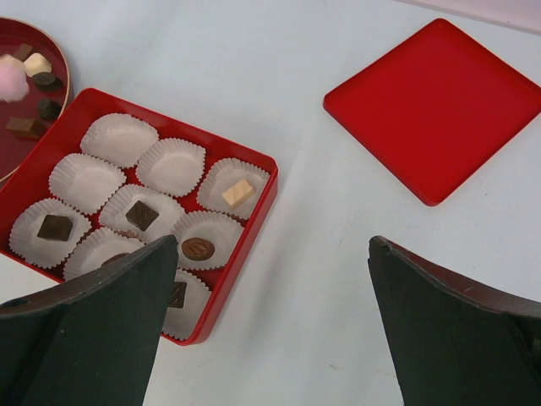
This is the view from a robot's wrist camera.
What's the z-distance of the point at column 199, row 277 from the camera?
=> ~35 centimeters.
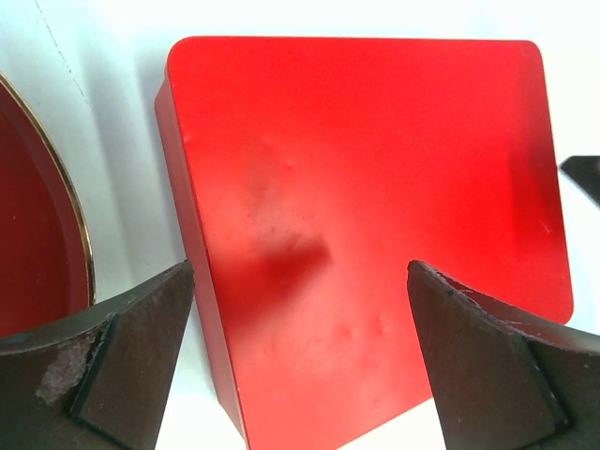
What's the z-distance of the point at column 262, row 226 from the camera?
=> ~16 centimeters.
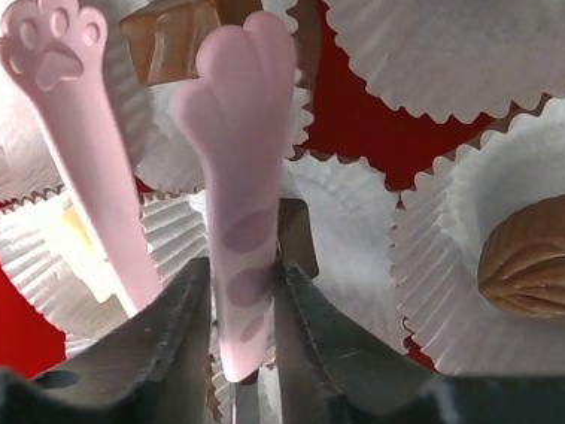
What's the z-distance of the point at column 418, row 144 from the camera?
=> ~13 centimeters.
